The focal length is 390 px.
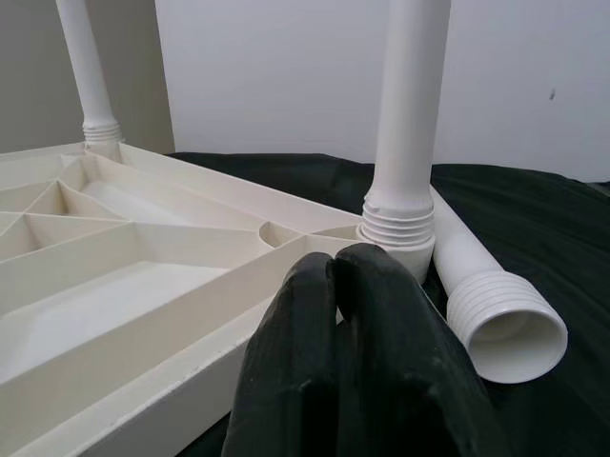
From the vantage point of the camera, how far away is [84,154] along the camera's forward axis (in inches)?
14.61

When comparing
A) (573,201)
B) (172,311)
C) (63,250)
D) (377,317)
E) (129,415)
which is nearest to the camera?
(377,317)

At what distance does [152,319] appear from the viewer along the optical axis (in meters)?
0.15

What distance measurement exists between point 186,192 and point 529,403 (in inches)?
9.62

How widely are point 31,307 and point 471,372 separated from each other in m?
0.23

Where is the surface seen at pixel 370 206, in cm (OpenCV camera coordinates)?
(3.2, -0.8, 19.2)

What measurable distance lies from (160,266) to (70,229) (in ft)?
0.22

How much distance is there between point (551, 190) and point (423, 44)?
291mm

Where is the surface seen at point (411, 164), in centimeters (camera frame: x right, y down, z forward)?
(4.8, -2.7, 17.7)

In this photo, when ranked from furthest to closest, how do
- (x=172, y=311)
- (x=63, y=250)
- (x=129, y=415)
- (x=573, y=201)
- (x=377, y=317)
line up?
(x=573, y=201) → (x=63, y=250) → (x=172, y=311) → (x=129, y=415) → (x=377, y=317)

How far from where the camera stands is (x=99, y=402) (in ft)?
0.43

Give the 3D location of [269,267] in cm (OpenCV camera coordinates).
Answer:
(-1.8, 2.2, 19.0)

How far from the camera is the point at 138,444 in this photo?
4.39 inches

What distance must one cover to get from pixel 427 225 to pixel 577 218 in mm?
216

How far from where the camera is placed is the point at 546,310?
0.460 feet

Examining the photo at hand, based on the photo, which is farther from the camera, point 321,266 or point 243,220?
point 243,220

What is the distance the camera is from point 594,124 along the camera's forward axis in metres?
0.40

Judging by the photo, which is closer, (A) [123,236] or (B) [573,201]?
(A) [123,236]

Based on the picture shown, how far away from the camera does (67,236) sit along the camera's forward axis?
10.05 inches

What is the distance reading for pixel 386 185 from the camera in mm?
185

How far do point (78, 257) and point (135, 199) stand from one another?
0.315 feet

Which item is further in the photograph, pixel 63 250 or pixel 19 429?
pixel 63 250

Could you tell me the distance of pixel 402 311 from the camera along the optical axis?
63 millimetres
